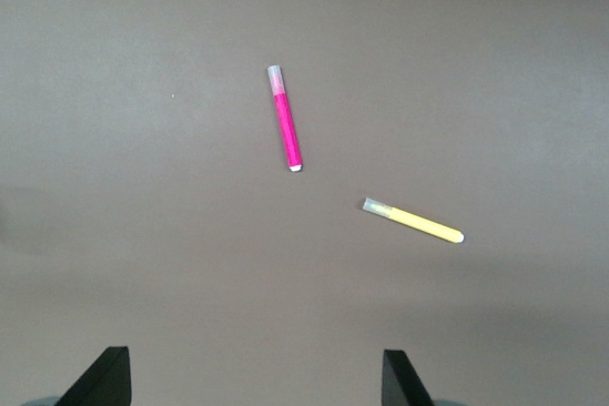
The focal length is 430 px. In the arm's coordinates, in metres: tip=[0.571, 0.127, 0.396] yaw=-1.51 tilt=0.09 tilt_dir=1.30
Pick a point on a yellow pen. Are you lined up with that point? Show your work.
Yellow pen: at (414, 222)
Spot straight below the gripper: (304, 222)
Error right in the picture ≈ 0.140 m
Error up in the picture ≈ 0.000 m
Picture right, in the arm's axes = (cos(yaw), sin(yaw)) = (cos(-1.51), sin(-1.51)) = (0.061, -0.998)
Picture up, in the arm's axes = (-sin(yaw), cos(yaw)) = (0.998, 0.061)
Move = error right · picture right + error up · picture up = 0.140 · (0.061, -0.998) + 0.000 · (0.998, 0.061) = (0.009, -0.140) m
New position = tip + move = (0.571, 0.127) + (0.009, -0.140) = (0.580, -0.013) m
Length of the move = √(0.009² + (-0.140)²) = 0.140 m
Lined up (within 0.02 m)? 0.140 ≥ 0.02, so no
